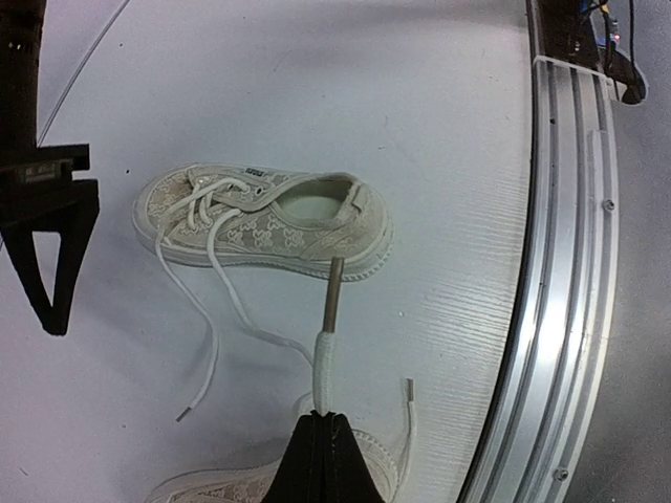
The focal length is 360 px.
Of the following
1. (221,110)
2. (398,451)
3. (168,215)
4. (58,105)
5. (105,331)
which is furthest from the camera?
(58,105)

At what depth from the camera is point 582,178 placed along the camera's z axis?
0.273 meters

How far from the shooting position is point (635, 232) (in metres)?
0.250

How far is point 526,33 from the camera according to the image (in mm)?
338

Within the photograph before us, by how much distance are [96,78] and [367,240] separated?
535 millimetres

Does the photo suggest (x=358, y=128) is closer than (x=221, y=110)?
Yes

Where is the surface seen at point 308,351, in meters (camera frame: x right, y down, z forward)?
(-0.015, 0.091, 0.294)

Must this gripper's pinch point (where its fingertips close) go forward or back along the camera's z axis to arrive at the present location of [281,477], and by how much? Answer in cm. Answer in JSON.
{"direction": "back", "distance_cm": 3.2}

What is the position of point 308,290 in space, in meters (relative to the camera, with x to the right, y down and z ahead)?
(-0.015, 0.040, 0.308)

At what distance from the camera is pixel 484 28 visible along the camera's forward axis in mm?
349

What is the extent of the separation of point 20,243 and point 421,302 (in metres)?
0.288

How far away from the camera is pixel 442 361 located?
27.2 centimetres

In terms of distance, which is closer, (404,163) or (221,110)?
(404,163)

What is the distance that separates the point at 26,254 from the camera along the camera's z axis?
0.147 m

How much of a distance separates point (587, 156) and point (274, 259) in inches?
12.25

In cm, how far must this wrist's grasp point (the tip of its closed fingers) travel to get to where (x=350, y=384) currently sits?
19.9

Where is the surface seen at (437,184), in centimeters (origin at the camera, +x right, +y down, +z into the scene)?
(10.1, -5.5, 31.1)

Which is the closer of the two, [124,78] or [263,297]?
[263,297]

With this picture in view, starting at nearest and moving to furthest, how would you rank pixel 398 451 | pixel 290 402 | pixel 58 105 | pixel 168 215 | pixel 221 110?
pixel 398 451, pixel 290 402, pixel 168 215, pixel 221 110, pixel 58 105

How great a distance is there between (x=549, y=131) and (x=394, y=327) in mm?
243

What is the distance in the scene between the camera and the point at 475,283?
283 mm

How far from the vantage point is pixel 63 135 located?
1.453 feet

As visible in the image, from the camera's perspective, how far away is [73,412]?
321mm

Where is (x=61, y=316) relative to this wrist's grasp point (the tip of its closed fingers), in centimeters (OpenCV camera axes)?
(-14.6, -1.2, 6.3)

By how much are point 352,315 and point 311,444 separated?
0.733ft

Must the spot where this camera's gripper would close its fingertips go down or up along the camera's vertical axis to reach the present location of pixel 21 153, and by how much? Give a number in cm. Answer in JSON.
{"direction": "up", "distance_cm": 8.7}

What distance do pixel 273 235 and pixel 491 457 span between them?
9.87 inches
